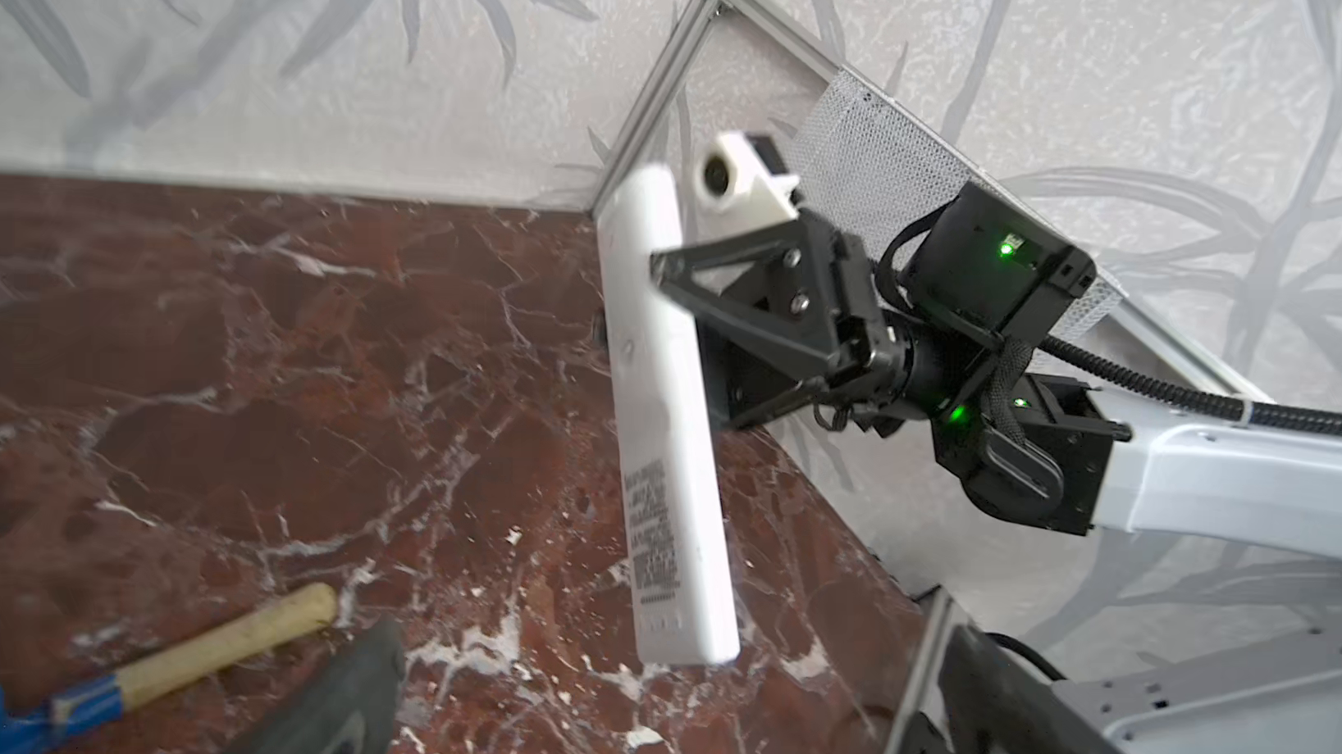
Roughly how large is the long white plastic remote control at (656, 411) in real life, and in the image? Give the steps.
True size ≈ 17.1 cm
Endpoints: (626, 179), (690, 663)
Size in the image = sqrt((690 - 626)^2 + (663 - 179)^2) = 488 px
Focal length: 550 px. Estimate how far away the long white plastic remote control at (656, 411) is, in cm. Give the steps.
Distance = focal length * true size / size in the image = 550 * 17.1 / 488 = 19.3 cm
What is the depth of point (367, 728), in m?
0.087
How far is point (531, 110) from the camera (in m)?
0.732
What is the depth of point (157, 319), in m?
0.386
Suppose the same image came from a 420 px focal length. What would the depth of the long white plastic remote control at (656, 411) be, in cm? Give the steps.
Distance = focal length * true size / size in the image = 420 * 17.1 / 488 = 14.7 cm
